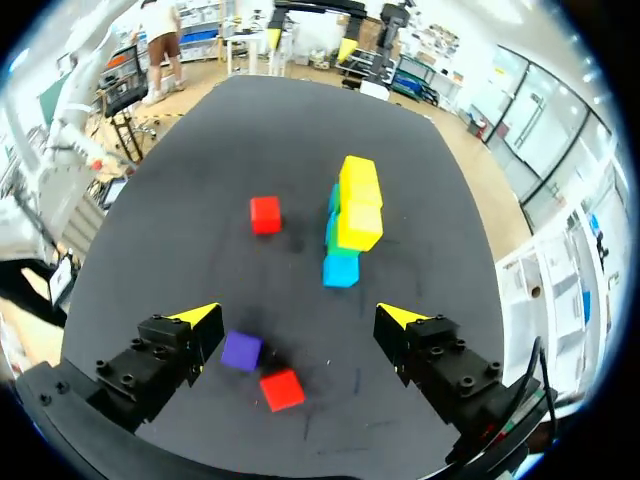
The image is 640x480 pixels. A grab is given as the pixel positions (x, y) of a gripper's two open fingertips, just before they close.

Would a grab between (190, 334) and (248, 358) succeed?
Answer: No

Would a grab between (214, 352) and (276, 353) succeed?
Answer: Yes

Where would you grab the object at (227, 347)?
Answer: [[219, 342], [271, 358]]

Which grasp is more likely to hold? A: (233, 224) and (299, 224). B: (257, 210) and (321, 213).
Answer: A

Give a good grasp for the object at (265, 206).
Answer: [[243, 221], [287, 217]]

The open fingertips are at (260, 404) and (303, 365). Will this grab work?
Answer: Yes

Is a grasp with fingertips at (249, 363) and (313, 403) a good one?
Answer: No

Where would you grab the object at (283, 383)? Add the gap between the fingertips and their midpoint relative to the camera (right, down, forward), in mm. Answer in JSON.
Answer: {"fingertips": [[254, 393], [307, 376]], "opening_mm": 53, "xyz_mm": [-23, 143, 159]}

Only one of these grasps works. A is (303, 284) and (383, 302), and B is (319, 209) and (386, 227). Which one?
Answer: B

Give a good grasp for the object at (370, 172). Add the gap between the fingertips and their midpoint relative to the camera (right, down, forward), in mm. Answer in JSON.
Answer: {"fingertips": [[316, 204], [388, 220]], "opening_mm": 77, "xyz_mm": [48, -20, 207]}

